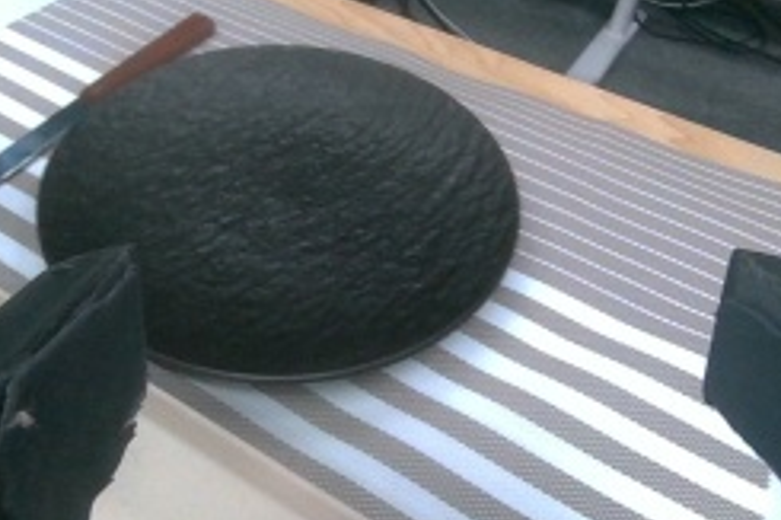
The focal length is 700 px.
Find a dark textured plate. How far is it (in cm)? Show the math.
Location: (304, 186)
Edges: (39, 213), (518, 213)
Apparent size = 518 - 39 = 479 px
True size ≈ 20.1 cm
Depth = focal length * true size / apparent size = 700 * 20.1 / 479 = 29.4 cm
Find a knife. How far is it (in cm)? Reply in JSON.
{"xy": [196, 30], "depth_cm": 40.7}
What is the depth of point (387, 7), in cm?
169.9
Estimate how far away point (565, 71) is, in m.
1.561
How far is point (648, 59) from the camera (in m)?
1.620
